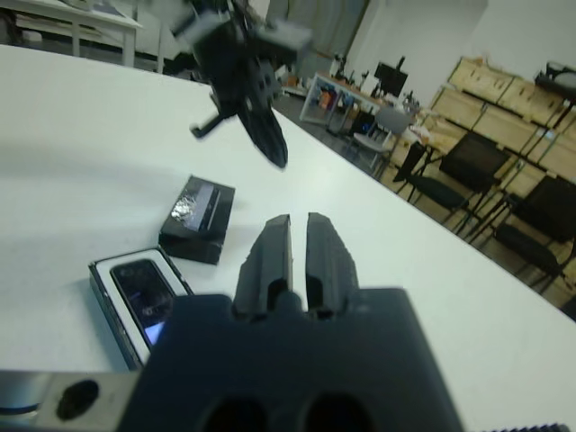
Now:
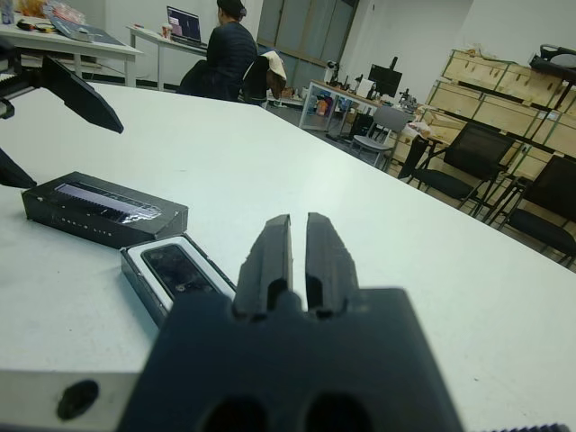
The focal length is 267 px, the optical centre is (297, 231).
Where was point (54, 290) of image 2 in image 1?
[18, 303]
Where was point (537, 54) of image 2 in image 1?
[543, 71]
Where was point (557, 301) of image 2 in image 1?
[529, 333]
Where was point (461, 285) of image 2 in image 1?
[436, 313]
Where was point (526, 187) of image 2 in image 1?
[516, 203]
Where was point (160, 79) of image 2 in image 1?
[160, 54]
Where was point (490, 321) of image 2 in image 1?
[460, 353]
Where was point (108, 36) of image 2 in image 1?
[109, 5]
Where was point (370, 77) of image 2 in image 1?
[376, 75]
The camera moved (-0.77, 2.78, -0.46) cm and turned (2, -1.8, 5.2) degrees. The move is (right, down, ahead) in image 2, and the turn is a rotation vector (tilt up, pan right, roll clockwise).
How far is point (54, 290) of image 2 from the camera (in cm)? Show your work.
In image 1: (18, 303)
Lens distortion: too large to triangulate
Depth by eye: about 16.7 cm
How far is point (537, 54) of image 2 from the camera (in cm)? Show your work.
In image 1: (543, 71)
Lens distortion: too large to triangulate
Depth by eye: about 180.7 cm
